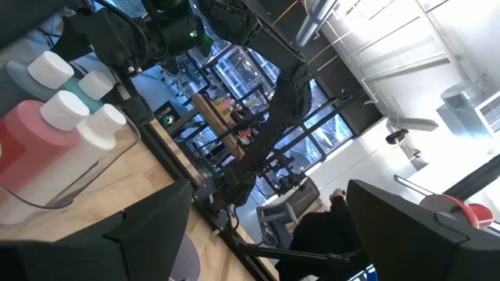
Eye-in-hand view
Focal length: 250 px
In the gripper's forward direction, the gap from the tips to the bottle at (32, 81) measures 13.1 centimeters.
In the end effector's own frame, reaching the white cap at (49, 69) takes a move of 19.1 centimeters to the left, 4.1 centimeters up and 13.5 centimeters forward.
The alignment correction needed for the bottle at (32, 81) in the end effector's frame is 20.5 centimeters to the left and 3.1 centimeters up.
